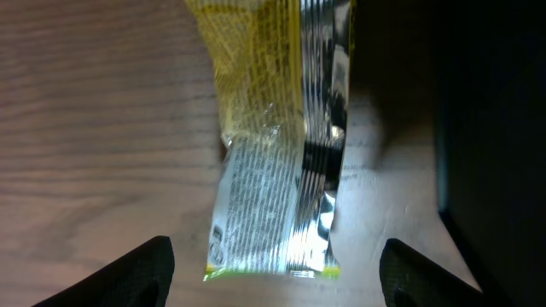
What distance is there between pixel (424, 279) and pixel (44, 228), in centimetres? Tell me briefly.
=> Straight line: 19.6 centimeters.
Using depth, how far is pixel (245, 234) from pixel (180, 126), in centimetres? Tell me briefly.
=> I get 5.3 centimeters.
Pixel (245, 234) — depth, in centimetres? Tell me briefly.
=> Roughly 9.6 centimeters from the viewpoint.
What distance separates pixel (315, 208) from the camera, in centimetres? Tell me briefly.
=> 9.1 centimeters or so.
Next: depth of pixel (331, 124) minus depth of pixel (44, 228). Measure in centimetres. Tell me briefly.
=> My estimate is -8.1 centimeters.
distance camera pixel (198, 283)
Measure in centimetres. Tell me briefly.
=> Somewhere near 16.4 centimeters.
